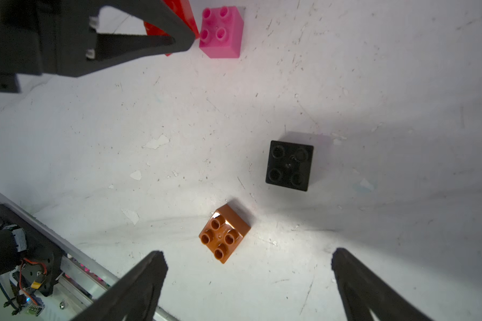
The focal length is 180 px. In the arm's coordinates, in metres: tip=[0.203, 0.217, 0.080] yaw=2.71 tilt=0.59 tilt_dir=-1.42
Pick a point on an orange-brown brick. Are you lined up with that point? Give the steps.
Orange-brown brick: at (224, 234)
Going straight down, the gripper lands at: (273, 221)
Error right in the image ≈ -0.039 m
Error up in the image ≈ -0.009 m
Image right, in the arm's axes = (cos(yaw), sin(yaw)) = (cos(2.71), sin(2.71)) = (-0.908, 0.418)
Image up, in the arm's axes = (-sin(yaw), cos(yaw)) = (-0.418, -0.908)
Move = error right × image right + error up × image up = -0.039 × (-0.908, 0.418) + (-0.009) × (-0.418, -0.908) = (0.039, -0.008) m
Target = tip + move = (0.203, 0.217) + (0.039, -0.008) = (0.242, 0.209) m
Length of the move = √(0.039² + (-0.008)²) = 0.040 m
Lined up (within 0.02 m)? 0.040 ≥ 0.02, so no
